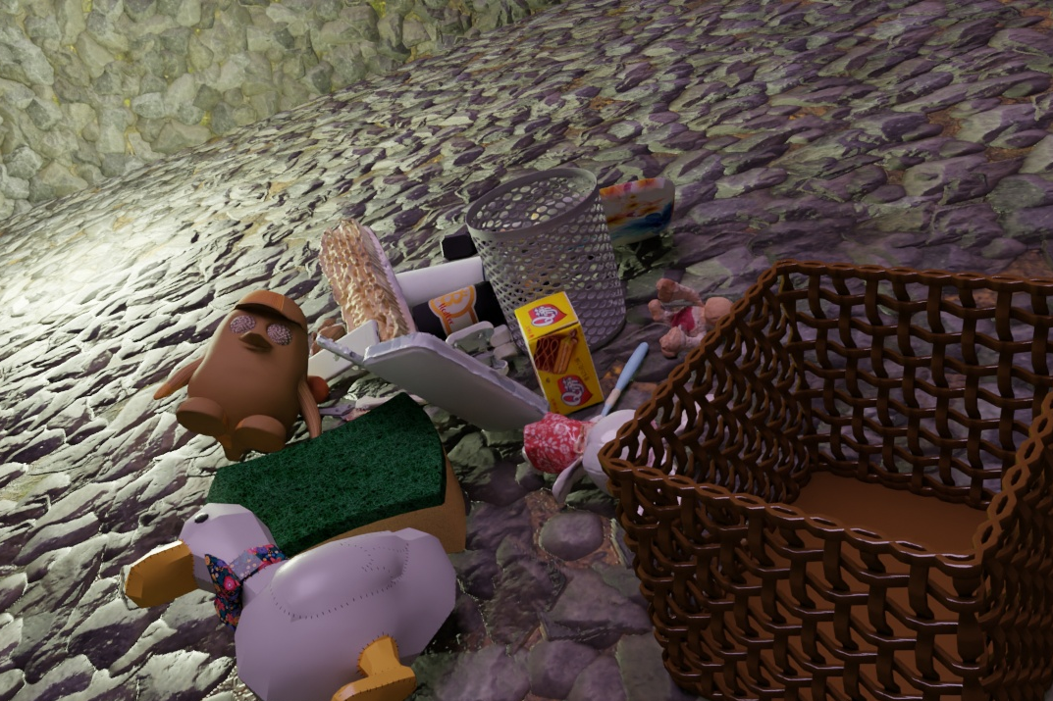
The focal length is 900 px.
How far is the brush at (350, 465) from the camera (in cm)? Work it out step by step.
Opposite edges: (207, 499), (464, 499)
Actual size parallel to the image plane ≈ 25.8 cm
Size in pixels = 464 - 207 = 257 px
Depth = focal length * actual size / size in pixels = 900 * 25.8 / 257 = 90.4 cm
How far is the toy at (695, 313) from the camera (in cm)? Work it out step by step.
Opposite edges: (656, 284), (731, 308)
Actual size parallel to the image plane ≈ 8.6 cm
Size in pixels = sqrt((731 - 656)^2 + (308 - 284)^2) = 79 px
Depth = focal length * actual size / size in pixels = 900 * 8.6 / 79 = 98.0 cm
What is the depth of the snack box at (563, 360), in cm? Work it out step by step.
Opposite edges: (539, 298), (579, 409)
Actual size parallel to the image plane ≈ 12.9 cm
Size in pixels = sqrt((579 - 539)^2 + (409 - 298)^2) = 118 px
Depth = focal length * actual size / size in pixels = 900 * 12.9 / 118 = 98.4 cm
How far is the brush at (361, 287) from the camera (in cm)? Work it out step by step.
Opposite edges: (339, 223), (387, 341)
Actual size parallel to the image plane ≈ 17.3 cm
Size in pixels = sqrt((387 - 339)^2 + (341 - 223)^2) = 127 px
Depth = focal length * actual size / size in pixels = 900 * 17.3 / 127 = 122.6 cm
